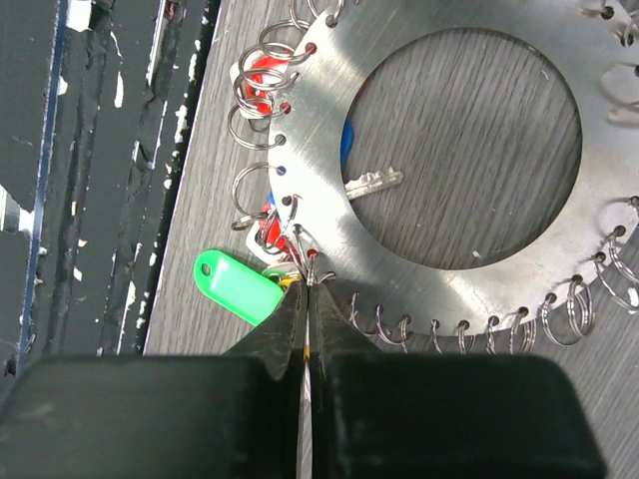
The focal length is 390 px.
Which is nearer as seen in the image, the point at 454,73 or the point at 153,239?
the point at 454,73

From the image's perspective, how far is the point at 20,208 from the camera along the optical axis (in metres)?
0.18

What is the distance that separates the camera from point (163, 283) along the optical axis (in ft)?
0.60

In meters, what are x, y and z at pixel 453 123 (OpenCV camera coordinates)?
(0.053, -0.046, 0.148)

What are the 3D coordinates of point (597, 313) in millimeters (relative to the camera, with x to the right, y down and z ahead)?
(114, 28, 156)

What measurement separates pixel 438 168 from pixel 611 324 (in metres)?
0.09

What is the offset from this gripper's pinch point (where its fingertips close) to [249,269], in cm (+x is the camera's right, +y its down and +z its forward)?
(-2.6, -0.7, 1.9)

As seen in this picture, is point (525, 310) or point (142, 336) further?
point (142, 336)

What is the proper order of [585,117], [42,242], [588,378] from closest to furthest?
1. [585,117]
2. [588,378]
3. [42,242]

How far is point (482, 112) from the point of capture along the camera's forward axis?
0.15 meters

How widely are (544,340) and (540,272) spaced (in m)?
0.03

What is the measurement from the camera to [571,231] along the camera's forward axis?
146mm

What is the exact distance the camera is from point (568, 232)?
146 millimetres

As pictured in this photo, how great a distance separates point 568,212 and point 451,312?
0.06 meters

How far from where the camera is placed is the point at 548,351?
162 millimetres

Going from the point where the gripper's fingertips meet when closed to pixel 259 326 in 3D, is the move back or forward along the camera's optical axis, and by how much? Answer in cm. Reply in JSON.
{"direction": "back", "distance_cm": 5.0}

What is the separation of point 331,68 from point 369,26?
0.065ft

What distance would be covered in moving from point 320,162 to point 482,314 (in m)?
0.09

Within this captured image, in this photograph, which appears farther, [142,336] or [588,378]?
[142,336]

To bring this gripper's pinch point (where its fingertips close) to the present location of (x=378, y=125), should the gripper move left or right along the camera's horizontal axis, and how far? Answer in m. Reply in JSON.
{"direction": "right", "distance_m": 0.027}

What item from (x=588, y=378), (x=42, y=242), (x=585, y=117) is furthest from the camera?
(x=42, y=242)

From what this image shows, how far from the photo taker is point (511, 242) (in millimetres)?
155

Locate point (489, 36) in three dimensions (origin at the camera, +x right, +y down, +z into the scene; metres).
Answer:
(0.063, -0.075, 0.140)

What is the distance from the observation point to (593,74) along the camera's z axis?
5.33 inches

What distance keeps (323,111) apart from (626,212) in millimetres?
117

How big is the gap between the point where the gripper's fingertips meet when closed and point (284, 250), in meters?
0.03

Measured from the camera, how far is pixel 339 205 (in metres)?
0.15
